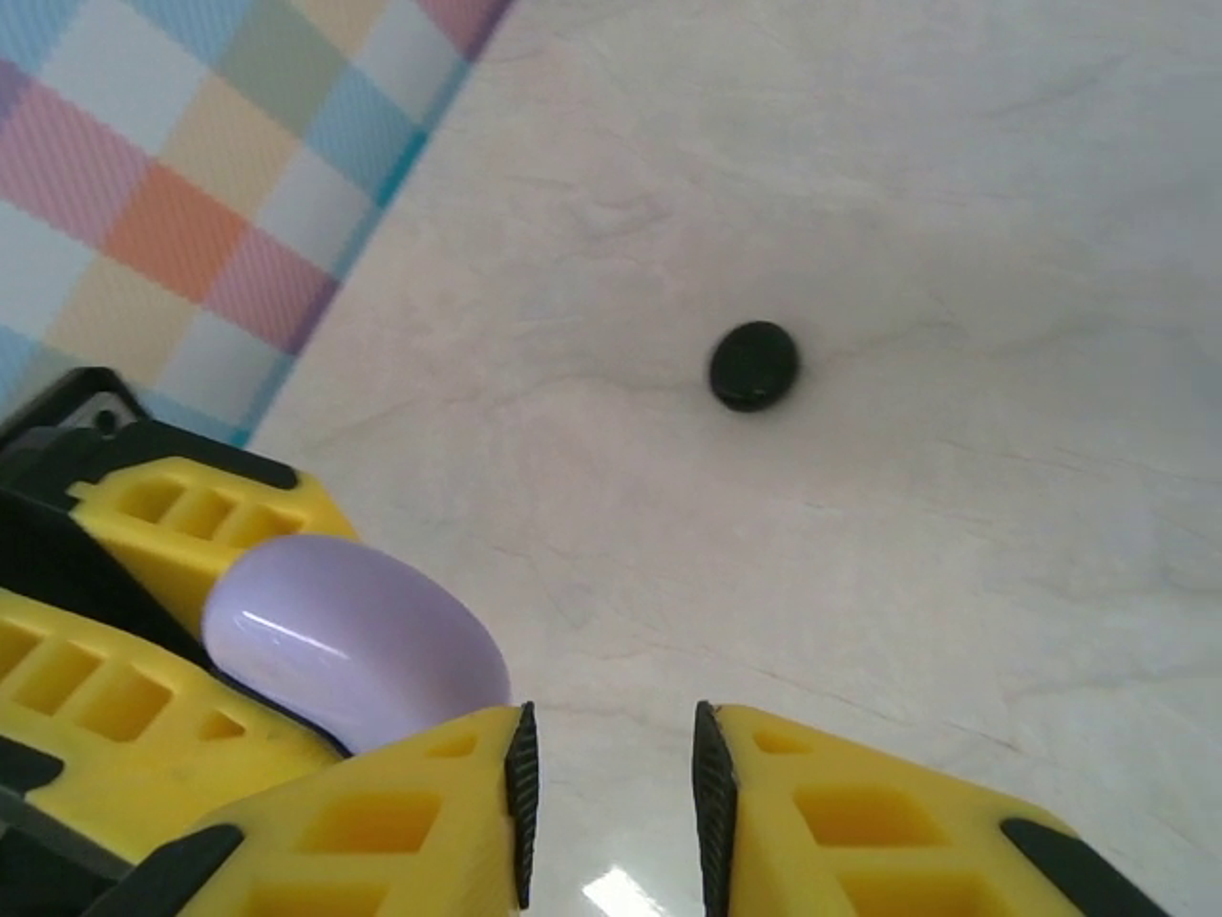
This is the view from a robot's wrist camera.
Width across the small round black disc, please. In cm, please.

~4.8 cm.

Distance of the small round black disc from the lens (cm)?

~37.9 cm.

